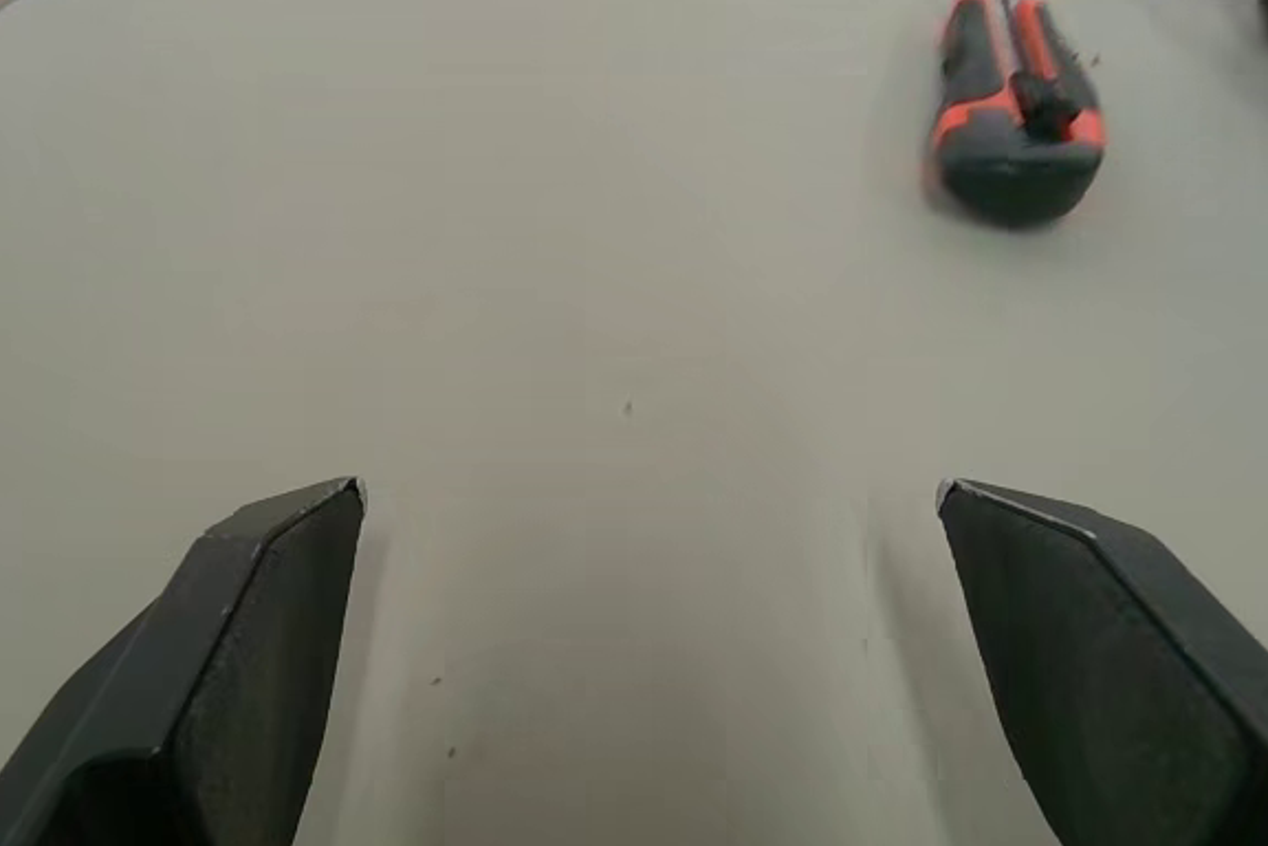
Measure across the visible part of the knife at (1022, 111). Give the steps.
Real span ~ 3.6 cm
Edges: (940, 102), (1102, 120)
Span in pixels = sqrt((1102 - 940)**2 + (120 - 102)**2) = 163 px
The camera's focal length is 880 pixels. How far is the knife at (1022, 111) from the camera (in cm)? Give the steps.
Depth = focal length * real span / span in pixels = 880 * 3.6 / 163 = 19.4 cm
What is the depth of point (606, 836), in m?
0.10
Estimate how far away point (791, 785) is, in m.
0.10
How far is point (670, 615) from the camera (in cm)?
11.8
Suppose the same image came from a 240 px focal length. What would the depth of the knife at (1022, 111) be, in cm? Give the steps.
Depth = focal length * real span / span in pixels = 240 * 3.6 / 163 = 5.3 cm
